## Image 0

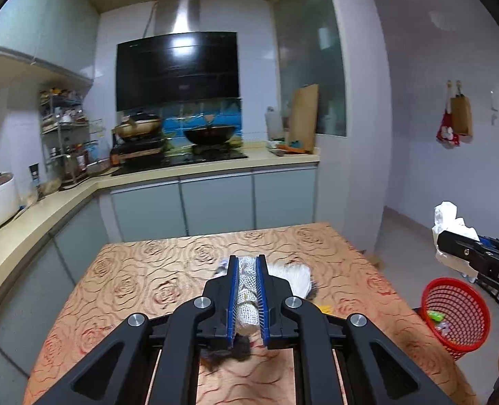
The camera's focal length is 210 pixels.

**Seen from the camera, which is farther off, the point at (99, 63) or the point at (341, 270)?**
point at (99, 63)

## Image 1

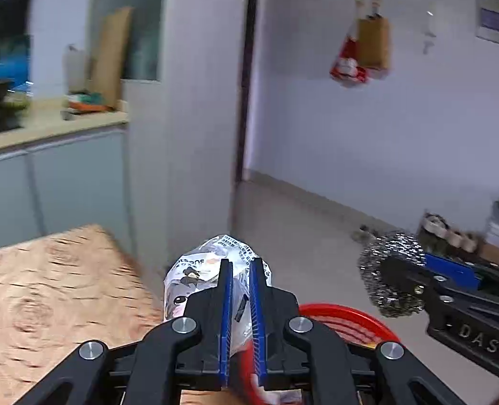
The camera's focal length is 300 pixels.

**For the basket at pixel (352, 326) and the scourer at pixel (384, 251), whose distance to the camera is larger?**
basket

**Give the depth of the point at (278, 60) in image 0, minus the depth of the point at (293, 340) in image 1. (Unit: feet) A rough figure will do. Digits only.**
4

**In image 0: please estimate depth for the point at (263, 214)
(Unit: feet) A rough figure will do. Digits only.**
4

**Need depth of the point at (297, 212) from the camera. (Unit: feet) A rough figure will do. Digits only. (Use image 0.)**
4

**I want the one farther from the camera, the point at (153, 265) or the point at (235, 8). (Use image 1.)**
point at (153, 265)

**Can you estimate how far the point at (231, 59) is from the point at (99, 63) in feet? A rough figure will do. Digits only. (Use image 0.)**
3

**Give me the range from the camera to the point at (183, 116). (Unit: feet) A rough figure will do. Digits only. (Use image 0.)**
4

